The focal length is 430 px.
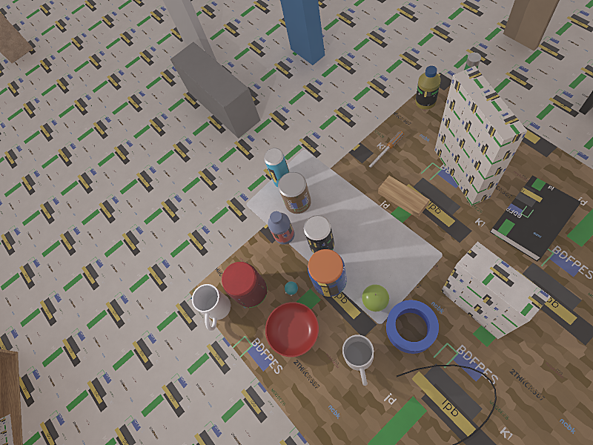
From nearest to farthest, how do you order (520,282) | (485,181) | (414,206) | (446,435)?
(520,282) < (446,435) < (485,181) < (414,206)

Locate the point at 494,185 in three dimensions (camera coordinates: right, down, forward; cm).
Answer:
(48.6, -9.0, 105.1)

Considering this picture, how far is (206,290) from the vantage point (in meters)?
1.073

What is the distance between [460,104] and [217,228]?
1514 mm

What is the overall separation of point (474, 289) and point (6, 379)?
2.206 metres

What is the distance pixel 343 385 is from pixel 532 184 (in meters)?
0.690

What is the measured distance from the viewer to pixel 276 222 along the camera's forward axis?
105.2cm

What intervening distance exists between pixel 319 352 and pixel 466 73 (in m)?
0.717

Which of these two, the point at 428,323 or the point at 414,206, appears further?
the point at 414,206

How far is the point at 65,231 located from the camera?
236.2 cm

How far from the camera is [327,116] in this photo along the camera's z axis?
2.400 meters

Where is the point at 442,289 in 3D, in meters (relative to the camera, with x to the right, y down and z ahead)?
(0.350, 0.160, 1.021)

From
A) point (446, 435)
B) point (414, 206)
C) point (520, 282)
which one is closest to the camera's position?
point (520, 282)

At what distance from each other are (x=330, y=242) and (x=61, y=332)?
1.706 metres

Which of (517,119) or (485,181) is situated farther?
(485,181)

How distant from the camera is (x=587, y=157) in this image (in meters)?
2.063

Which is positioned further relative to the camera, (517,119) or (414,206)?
(414,206)

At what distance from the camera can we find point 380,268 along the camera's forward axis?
108.6cm

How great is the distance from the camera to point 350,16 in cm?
268.0

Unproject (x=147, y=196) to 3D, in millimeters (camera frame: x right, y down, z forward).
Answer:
(-824, -146, 2371)

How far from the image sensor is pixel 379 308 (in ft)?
3.291

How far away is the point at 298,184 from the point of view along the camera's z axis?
1.096 metres

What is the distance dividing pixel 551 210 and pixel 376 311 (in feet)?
1.650
